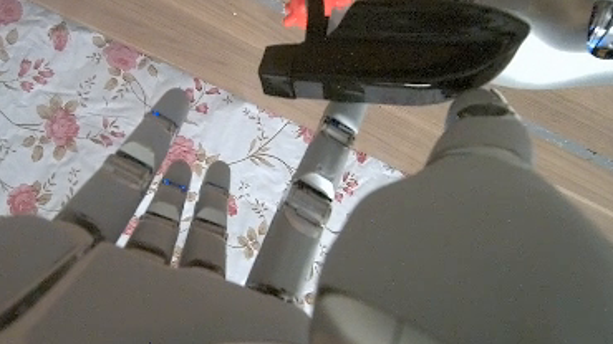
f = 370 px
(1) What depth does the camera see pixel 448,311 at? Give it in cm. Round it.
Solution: 5 cm.
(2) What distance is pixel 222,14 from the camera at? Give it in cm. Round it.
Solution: 47 cm.
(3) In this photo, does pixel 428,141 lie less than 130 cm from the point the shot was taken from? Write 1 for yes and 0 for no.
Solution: 1
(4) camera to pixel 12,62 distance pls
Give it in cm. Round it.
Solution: 54 cm.
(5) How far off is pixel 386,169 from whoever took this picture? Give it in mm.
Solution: 768 mm.
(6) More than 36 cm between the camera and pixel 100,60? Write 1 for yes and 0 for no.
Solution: 1
